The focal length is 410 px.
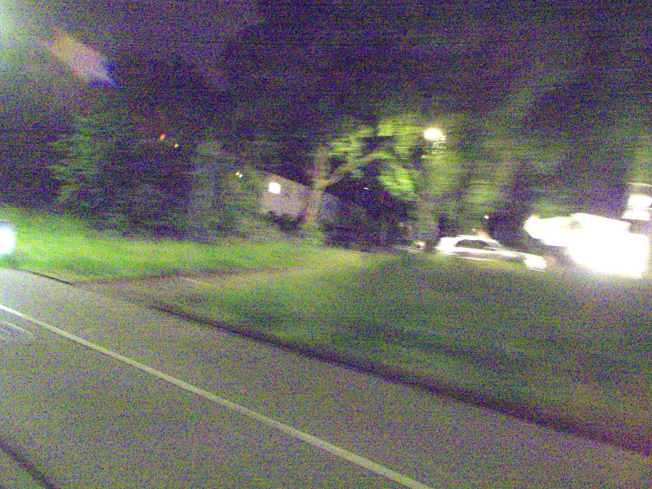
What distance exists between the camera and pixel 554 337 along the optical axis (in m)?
5.22

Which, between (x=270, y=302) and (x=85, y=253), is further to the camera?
(x=85, y=253)

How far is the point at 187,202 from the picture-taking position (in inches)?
633

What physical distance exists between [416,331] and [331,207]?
174ft

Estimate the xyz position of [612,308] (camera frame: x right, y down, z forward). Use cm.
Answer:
(436, 94, 608)

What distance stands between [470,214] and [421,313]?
794 cm

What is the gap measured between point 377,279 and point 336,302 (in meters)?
1.69

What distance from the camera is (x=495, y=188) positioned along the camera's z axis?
13417 millimetres

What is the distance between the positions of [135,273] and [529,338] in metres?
9.20

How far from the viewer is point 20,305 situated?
21.5ft

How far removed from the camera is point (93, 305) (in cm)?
709

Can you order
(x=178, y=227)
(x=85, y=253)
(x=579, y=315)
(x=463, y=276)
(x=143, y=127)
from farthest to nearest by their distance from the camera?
(x=143, y=127)
(x=178, y=227)
(x=85, y=253)
(x=463, y=276)
(x=579, y=315)

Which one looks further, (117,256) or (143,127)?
(143,127)

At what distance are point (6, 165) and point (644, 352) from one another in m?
34.9

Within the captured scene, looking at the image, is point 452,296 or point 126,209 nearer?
point 452,296

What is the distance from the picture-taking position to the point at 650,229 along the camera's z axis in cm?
1578

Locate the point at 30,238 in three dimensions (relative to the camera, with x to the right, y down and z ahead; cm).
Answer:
(-873, -17, 1276)

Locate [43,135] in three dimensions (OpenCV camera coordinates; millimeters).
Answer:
(-20258, -7523, 31210)

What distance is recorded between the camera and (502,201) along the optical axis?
1281 centimetres

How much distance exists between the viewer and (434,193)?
1511cm

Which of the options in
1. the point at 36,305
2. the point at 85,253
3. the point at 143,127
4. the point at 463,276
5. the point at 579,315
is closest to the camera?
the point at 579,315

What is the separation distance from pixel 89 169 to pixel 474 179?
47.0 feet

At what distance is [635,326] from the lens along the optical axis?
562 cm
